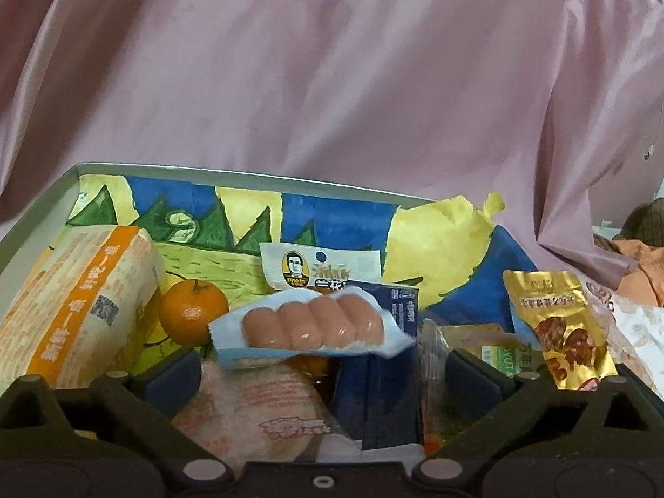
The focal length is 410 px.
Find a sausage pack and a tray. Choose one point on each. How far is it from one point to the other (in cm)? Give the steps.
Sausage pack: pixel (296, 321), depth ~ 15.3 cm
Tray: pixel (32, 238), depth ~ 21.7 cm
Difference in the image plane ~ 18.5 cm
Depth difference = 21.7 - 15.3 = 6.4 cm
Straight-line distance = sqrt(difference in the image plane**2 + depth difference**2) = sqrt(18.5**2 + 6.4**2) = 19.6 cm
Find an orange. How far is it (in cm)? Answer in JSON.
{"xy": [191, 304], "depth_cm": 19.1}
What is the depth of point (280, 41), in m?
0.31
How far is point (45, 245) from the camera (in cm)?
23.0
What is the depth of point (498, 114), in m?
0.42
